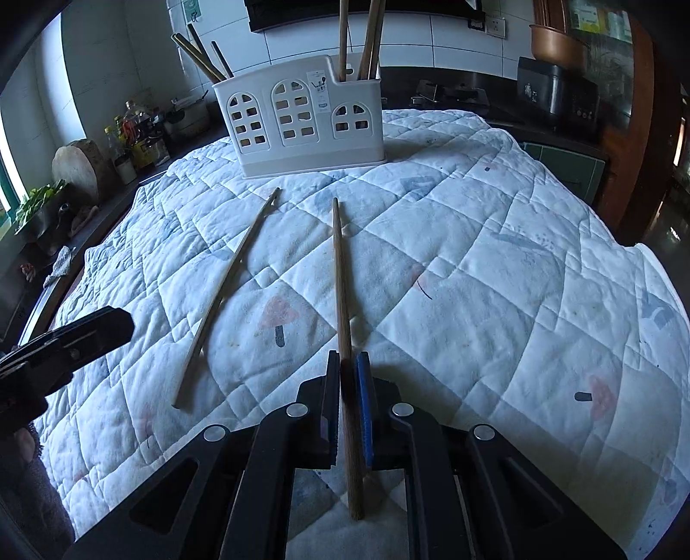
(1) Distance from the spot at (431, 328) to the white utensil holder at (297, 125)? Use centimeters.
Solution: 26.0 cm
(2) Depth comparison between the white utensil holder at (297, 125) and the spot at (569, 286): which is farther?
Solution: the white utensil holder at (297, 125)
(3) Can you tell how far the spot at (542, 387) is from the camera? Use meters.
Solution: 0.107 m
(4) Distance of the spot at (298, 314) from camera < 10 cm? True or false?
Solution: false
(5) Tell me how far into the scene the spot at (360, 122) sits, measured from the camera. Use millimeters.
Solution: 253 mm
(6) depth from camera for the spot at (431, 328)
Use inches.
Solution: 5.7 in
